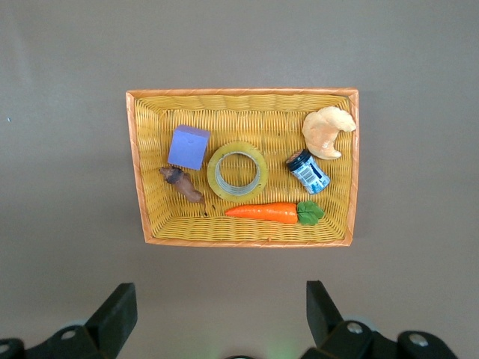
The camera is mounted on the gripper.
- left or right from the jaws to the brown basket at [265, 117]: Right
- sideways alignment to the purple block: Left 73 millimeters
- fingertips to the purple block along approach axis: 346 millimeters
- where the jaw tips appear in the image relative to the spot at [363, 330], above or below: Above
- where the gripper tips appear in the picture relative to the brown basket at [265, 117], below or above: Below
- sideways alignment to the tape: Right 4 millimeters
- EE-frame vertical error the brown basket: Up 133 millimeters
